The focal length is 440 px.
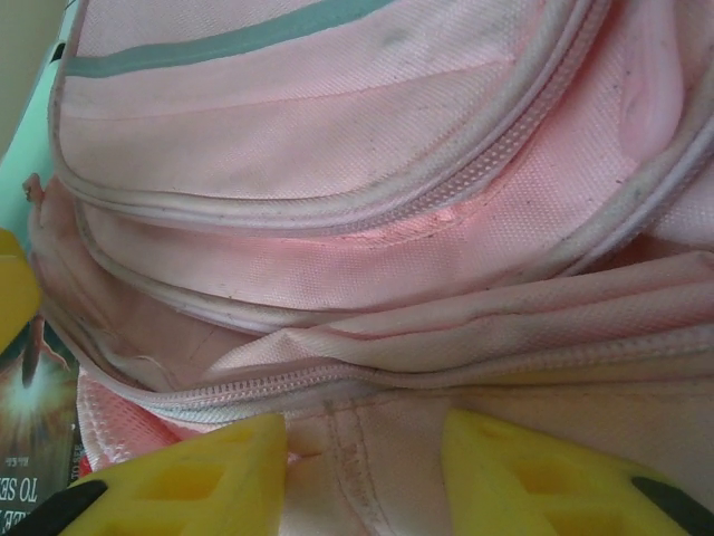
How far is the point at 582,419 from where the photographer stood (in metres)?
0.081

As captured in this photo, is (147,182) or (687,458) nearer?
(687,458)

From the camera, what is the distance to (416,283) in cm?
10.0

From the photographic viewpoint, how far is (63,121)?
0.190m

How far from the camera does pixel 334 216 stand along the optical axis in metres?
0.099

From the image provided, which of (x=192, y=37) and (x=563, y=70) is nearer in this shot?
(x=563, y=70)

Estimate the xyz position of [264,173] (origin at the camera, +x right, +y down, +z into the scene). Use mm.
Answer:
(-24, -25, 113)

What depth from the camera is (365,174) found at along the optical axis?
0.095 metres

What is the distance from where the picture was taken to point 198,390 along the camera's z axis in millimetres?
114

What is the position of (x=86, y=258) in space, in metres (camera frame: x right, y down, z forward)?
(-0.114, -0.006, 0.185)

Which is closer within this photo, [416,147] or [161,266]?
[416,147]

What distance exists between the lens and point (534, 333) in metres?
0.082

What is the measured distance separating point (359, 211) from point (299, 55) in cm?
5.1

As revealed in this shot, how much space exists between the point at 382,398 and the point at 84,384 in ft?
0.422

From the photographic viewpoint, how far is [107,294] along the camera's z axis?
17.7cm

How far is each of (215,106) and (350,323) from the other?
0.272ft

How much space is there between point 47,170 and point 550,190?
32.4cm
